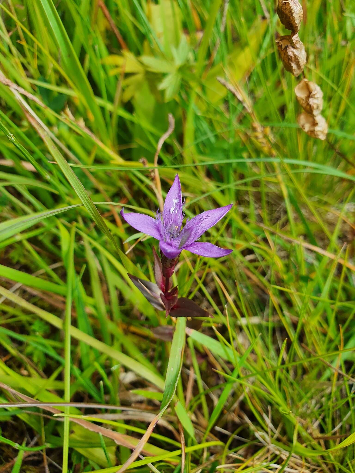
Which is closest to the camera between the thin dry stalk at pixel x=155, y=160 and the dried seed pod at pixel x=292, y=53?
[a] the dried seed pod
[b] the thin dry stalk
[a] the dried seed pod
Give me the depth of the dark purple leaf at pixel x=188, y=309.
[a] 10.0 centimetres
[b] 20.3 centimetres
[a] 10.0 centimetres
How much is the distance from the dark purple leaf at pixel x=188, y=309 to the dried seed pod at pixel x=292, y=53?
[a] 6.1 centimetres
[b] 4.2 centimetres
[a] 6.1 centimetres
